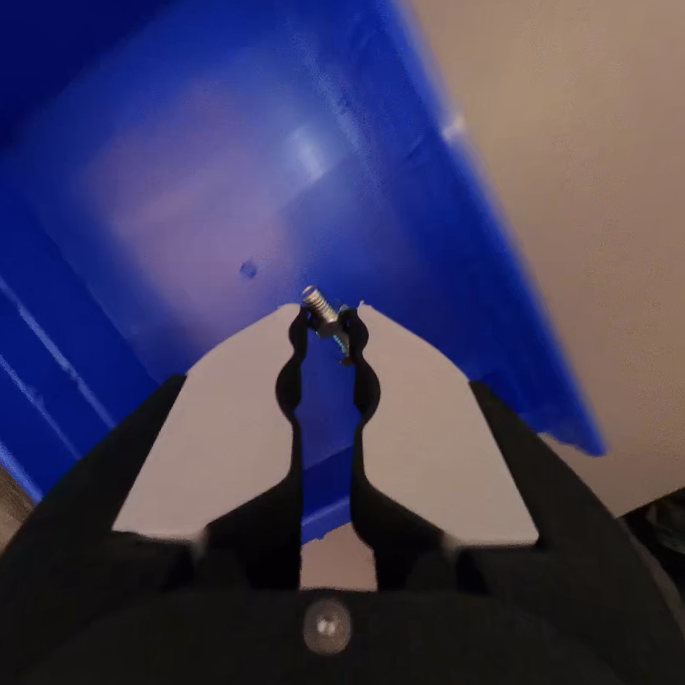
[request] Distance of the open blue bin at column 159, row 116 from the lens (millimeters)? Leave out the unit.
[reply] 223
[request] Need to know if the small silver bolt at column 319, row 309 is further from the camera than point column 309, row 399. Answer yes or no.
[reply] No
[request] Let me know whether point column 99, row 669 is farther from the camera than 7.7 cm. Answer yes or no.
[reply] No
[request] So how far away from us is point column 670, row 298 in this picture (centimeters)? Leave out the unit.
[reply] 24.8
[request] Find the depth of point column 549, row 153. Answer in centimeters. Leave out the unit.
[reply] 22.9
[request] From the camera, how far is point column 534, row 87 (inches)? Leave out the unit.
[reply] 8.7
